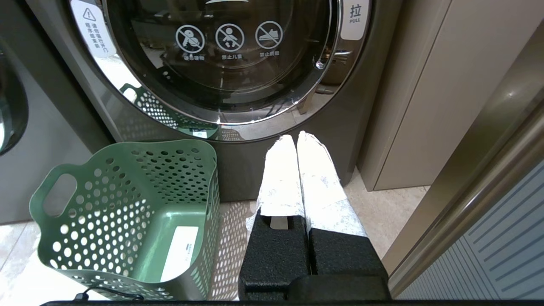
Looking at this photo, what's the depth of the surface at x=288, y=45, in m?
About 0.520 metres.
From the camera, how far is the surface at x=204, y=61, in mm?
About 526 millimetres.
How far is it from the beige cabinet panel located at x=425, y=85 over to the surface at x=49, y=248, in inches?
About 32.3 inches.
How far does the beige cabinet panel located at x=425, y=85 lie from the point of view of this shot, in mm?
About 584 millimetres.
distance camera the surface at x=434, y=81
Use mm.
About 577 millimetres.
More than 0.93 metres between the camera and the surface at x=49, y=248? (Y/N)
N.
